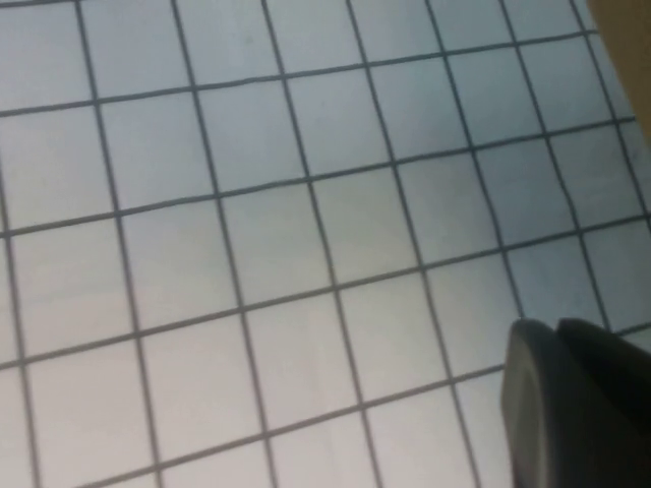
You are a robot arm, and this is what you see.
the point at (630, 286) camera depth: 0.313 m
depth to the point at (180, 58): 0.284 m
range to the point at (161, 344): 0.252 m
